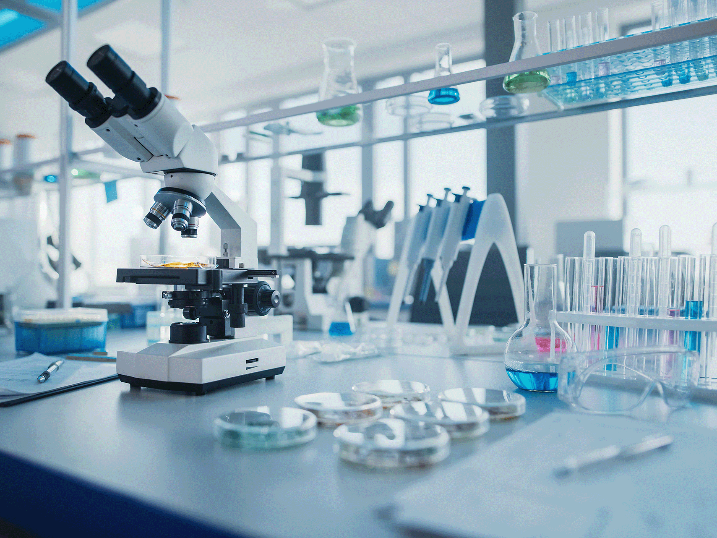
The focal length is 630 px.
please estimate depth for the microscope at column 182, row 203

Approximately 705 mm.

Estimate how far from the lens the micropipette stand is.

Roughly 899 mm from the viewpoint.

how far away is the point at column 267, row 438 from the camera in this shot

The point at column 267, row 438 sits about 479 mm away.

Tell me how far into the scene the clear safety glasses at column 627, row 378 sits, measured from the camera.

Its depth is about 650 mm.

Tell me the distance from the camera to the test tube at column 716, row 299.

The camera is 645 mm from the test tube at column 716, row 299.

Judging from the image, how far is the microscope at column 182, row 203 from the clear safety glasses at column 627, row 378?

About 506 mm apart.

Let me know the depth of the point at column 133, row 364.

The camera is 681 mm from the point at column 133, row 364.

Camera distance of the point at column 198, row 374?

The camera is 645 mm from the point at column 198, row 374.

